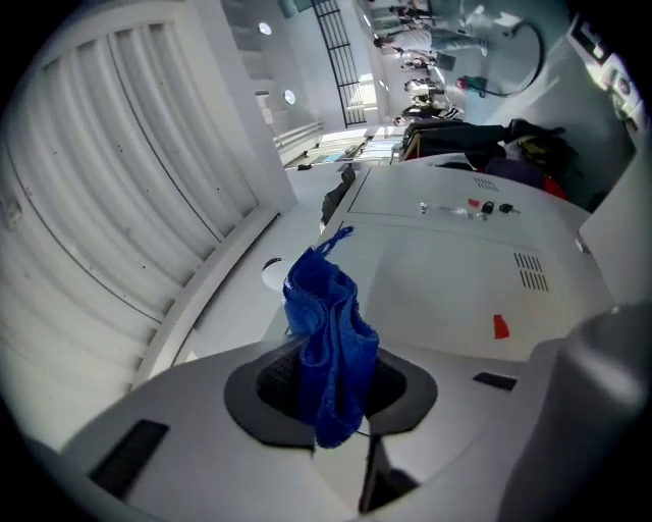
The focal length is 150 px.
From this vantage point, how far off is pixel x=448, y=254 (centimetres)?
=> Around 19.7 centimeters.
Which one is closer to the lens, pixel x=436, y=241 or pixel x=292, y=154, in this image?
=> Pixel x=436, y=241.
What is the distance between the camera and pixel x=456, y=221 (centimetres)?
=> Around 23.3 centimeters.
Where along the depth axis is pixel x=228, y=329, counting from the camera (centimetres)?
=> Around 69.7 centimeters.
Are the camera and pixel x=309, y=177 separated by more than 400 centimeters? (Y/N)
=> N.
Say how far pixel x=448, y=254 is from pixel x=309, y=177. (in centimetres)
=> Around 190.2 centimeters.
